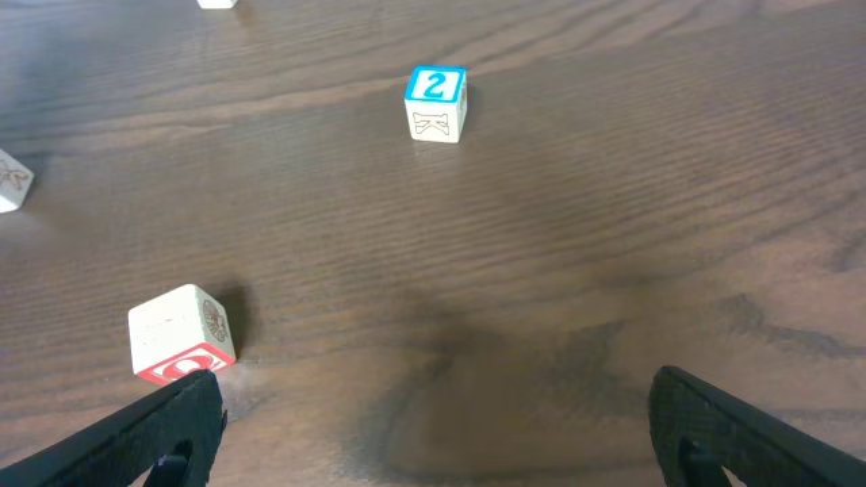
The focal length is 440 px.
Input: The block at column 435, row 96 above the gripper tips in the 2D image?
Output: yes
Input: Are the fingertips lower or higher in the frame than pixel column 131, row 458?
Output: higher
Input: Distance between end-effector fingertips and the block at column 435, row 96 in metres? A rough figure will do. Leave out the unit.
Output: 0.18
